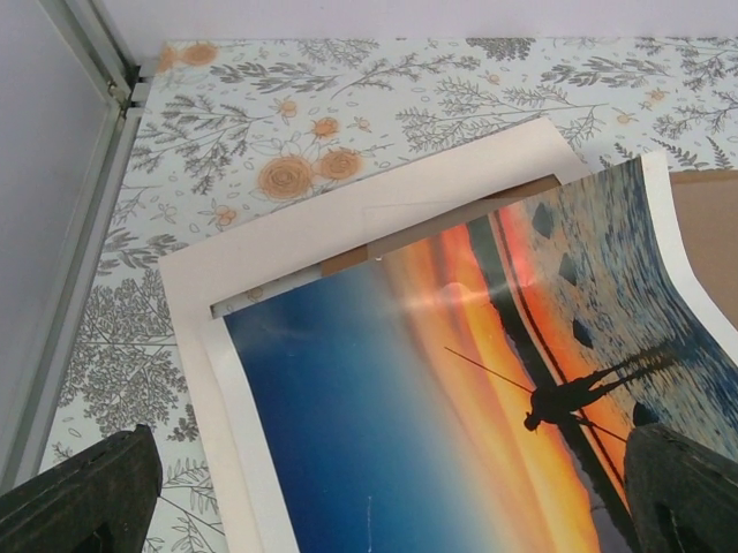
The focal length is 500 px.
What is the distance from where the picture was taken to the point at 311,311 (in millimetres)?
297

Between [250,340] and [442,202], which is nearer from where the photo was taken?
[250,340]

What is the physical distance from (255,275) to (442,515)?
0.602ft

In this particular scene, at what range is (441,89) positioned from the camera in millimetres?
403

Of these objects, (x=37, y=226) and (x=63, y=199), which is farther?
(x=63, y=199)

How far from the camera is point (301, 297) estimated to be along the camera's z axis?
0.971 ft

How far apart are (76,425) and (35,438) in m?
0.025

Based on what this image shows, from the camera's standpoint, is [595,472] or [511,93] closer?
[595,472]

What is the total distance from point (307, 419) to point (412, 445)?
6.1cm

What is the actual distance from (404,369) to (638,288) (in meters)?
0.156

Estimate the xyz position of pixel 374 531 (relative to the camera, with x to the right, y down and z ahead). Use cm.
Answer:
(0.3, 13.2, 25.7)

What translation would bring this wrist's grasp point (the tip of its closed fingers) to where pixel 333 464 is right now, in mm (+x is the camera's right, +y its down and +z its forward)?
(-23, 68, 177)

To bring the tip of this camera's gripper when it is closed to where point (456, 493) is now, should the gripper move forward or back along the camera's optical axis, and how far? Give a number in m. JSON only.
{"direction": "forward", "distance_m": 0.168}

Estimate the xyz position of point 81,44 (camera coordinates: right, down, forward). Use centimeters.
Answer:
(-23.2, -18.7, 40.3)

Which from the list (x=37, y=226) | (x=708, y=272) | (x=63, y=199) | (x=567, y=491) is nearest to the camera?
(x=567, y=491)

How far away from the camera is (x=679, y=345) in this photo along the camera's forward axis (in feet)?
0.957

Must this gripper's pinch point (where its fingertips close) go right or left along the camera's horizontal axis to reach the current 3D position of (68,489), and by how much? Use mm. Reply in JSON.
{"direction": "left", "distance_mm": 46}

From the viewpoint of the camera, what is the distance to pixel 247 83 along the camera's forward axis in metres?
0.413

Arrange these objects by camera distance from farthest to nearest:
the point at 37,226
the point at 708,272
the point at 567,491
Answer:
the point at 37,226
the point at 708,272
the point at 567,491

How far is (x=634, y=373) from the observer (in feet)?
0.936

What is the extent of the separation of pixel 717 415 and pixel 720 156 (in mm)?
203

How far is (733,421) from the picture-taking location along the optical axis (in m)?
0.270

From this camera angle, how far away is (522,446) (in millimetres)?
272

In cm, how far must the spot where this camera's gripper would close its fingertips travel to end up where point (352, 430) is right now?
19.2

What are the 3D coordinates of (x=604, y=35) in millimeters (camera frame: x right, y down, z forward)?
(205, -210, 426)

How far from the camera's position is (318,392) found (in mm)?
289

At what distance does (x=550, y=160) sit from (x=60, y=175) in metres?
0.367
